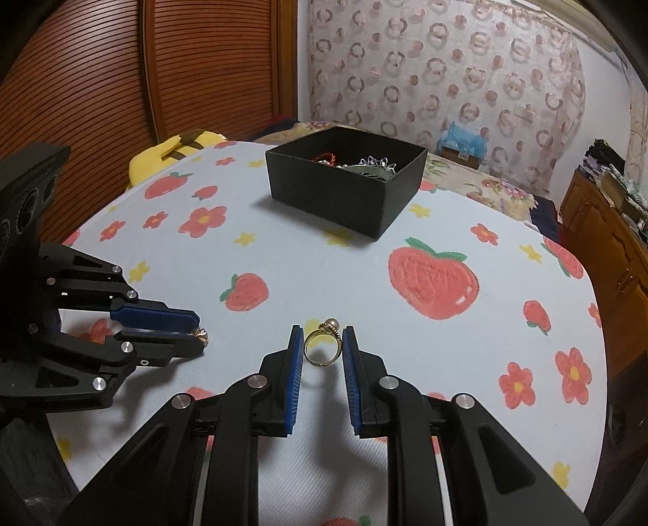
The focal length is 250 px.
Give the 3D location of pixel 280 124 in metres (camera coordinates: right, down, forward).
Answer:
(-0.231, -0.809, 1.170)

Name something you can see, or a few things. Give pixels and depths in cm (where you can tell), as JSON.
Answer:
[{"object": "pearl", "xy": [322, 348], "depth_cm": 14.5}, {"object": "charm", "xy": [201, 334]}]

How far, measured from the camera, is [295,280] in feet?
0.60

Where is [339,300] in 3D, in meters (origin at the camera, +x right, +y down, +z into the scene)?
(0.012, 0.019, 0.170)

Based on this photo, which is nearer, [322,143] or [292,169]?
[292,169]

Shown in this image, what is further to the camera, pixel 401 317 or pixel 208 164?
pixel 208 164

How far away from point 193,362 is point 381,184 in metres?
0.18

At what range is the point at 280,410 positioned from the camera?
0.07 metres

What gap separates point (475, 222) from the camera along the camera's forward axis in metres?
0.24

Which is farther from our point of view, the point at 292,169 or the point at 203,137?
the point at 203,137

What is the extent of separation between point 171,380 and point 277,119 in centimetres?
142.4

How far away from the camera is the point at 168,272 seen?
7.39 inches

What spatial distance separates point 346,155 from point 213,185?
179 millimetres

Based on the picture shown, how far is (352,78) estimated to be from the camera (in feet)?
5.25

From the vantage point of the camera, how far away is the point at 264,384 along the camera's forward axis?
7.6 centimetres

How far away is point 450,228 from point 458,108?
6.198ft

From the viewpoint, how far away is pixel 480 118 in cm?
132.8

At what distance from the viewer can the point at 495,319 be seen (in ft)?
0.51
